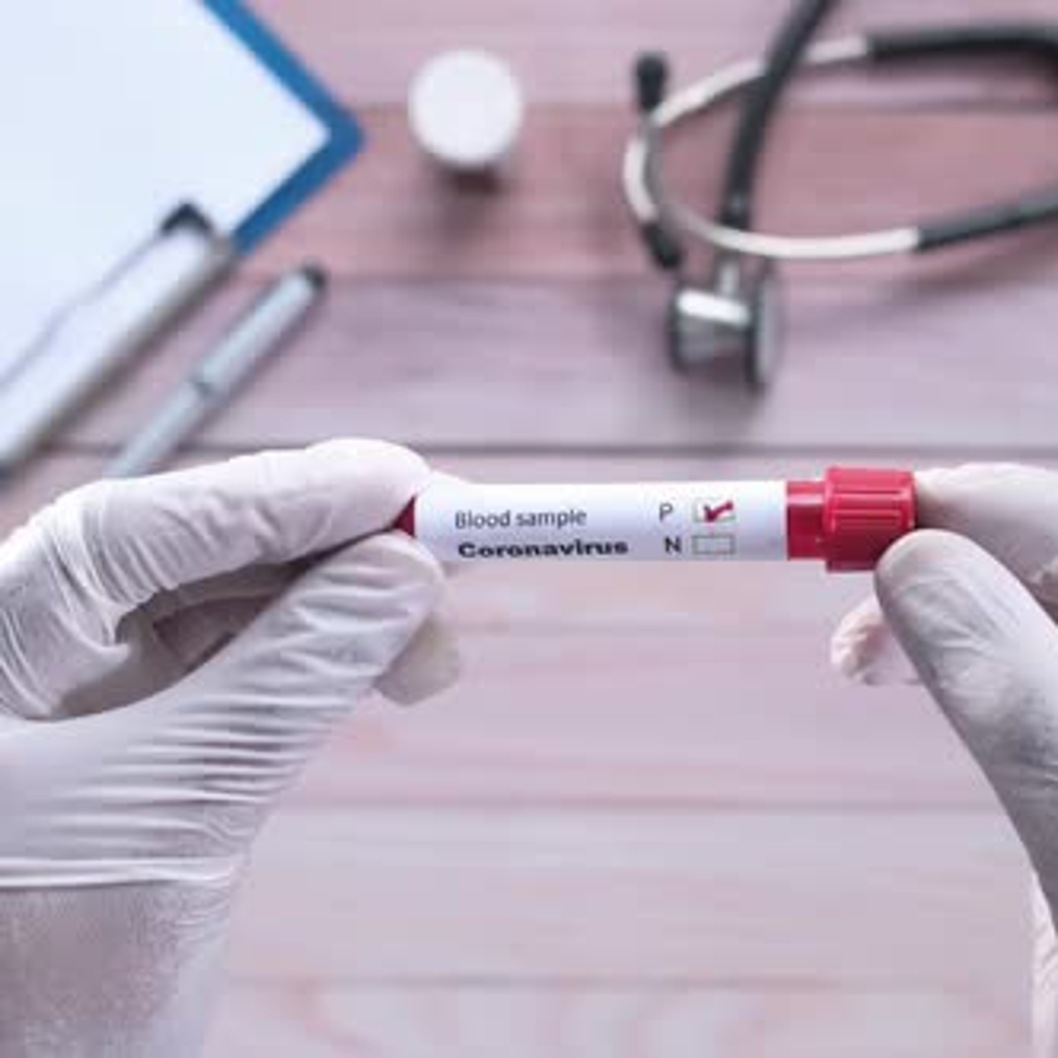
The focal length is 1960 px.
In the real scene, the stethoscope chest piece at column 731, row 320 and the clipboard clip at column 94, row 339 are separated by 178 millimetres, point to point.
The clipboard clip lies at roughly 547 millimetres from the camera.
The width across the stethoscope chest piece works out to 36 millimetres.
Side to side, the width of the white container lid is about 33 millimetres.
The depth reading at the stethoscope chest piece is 524 millimetres.
